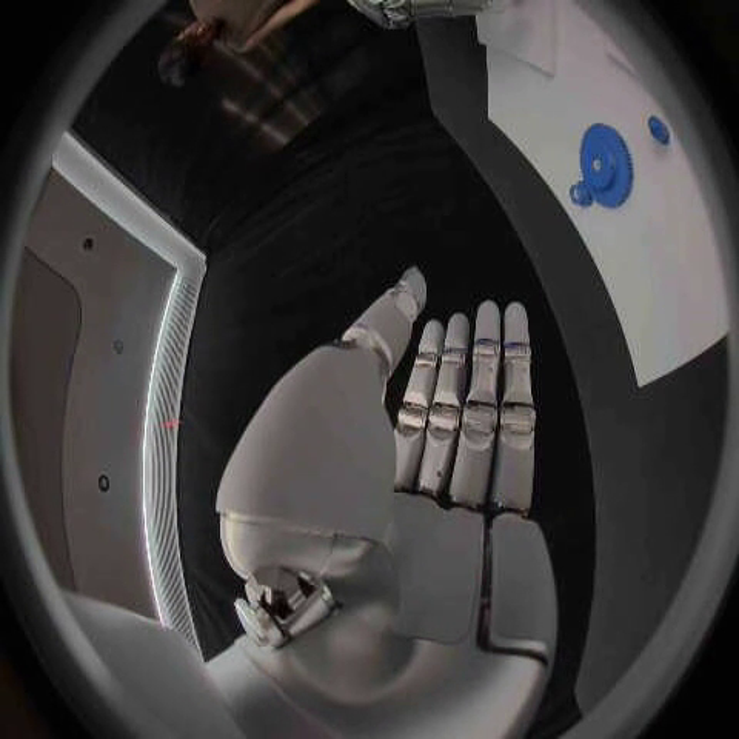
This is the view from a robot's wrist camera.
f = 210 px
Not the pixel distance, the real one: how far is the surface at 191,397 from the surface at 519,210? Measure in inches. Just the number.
67.9
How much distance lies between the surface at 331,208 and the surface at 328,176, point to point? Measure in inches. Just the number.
10.2
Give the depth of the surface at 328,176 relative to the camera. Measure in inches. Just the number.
35.9
